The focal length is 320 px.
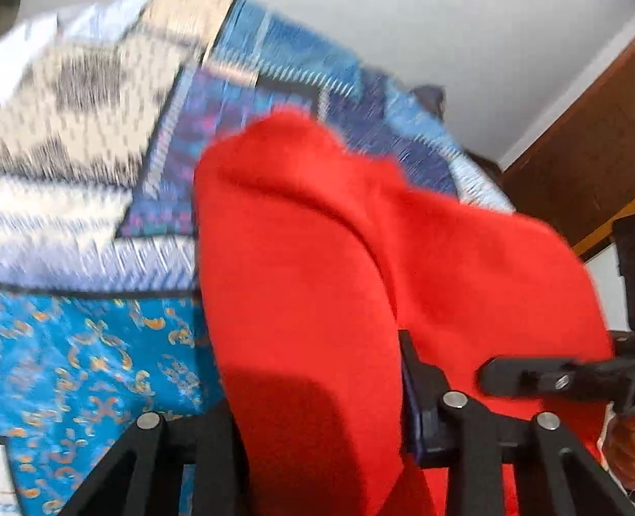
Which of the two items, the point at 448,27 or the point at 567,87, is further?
the point at 567,87

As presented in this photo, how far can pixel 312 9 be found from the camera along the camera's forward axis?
97.1cm

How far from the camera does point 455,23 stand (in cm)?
105.0

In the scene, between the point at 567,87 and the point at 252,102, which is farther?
the point at 567,87

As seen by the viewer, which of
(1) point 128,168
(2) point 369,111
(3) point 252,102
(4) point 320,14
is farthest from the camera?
(4) point 320,14

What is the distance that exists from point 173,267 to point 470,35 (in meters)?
1.629

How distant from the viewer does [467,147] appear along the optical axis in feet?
6.061

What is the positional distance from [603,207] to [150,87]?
6.769 ft

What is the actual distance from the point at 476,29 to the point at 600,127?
1.019 metres

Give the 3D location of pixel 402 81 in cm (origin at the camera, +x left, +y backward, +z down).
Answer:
(-40.2, -134.9, -88.8)

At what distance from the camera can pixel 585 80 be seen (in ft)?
4.023

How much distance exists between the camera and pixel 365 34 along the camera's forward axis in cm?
110.4

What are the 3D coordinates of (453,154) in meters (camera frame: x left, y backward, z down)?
(-0.246, -0.514, -0.191)

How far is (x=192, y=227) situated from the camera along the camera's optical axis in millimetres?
236

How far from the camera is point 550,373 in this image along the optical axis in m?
0.085

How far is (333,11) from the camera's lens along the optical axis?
3.240 feet

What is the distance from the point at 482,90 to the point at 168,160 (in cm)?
177.9
